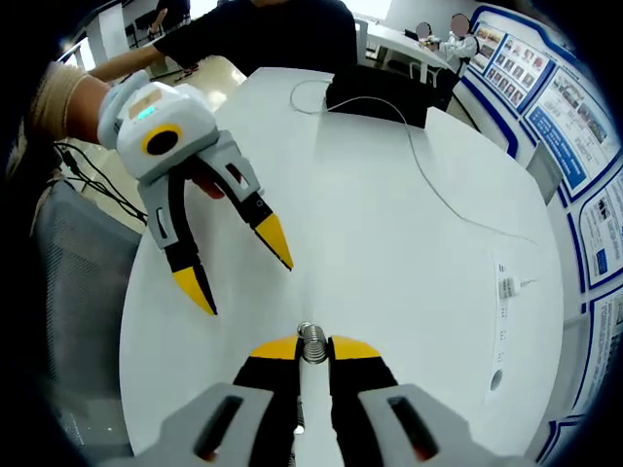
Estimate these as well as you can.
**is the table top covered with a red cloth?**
no, the table top is plain white.

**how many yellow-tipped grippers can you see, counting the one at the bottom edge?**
two

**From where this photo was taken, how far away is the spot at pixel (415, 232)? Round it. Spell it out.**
twenty-six centimetres

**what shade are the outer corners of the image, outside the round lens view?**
black

